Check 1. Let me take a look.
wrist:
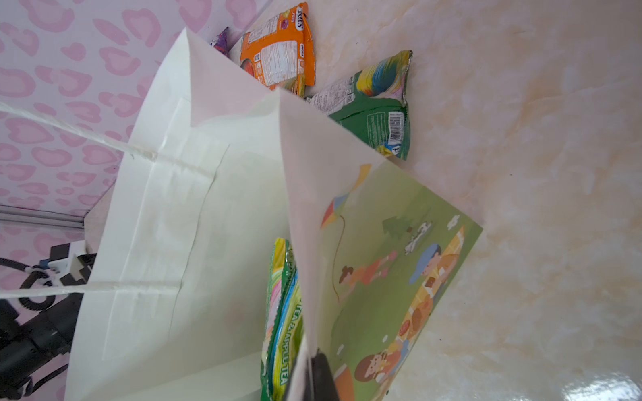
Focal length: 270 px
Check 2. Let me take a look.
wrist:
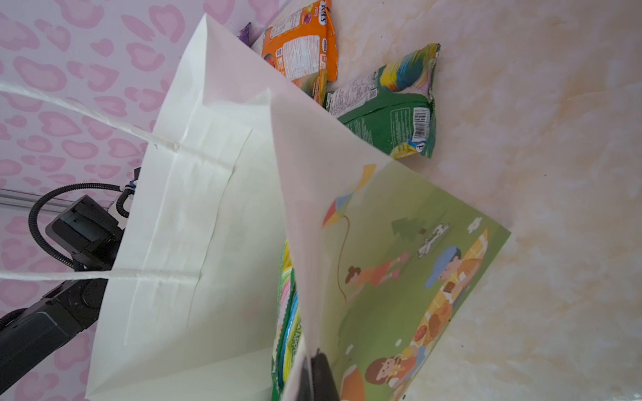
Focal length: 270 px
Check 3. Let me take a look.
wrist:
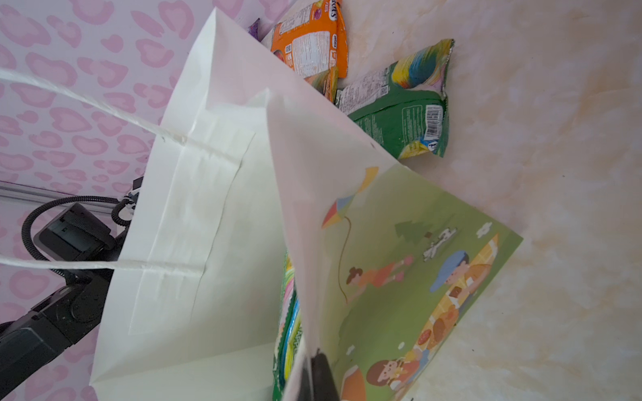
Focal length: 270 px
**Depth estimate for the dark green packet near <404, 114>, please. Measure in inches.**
12.2

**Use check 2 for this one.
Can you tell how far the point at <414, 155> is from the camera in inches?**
13.3

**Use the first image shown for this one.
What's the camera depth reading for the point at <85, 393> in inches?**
6.0

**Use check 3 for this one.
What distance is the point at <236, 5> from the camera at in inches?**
20.7

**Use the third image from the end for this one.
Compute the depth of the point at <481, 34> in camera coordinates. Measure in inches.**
12.8

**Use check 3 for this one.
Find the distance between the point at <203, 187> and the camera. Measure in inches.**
6.9

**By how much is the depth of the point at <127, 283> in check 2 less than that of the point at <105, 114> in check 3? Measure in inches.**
17.2

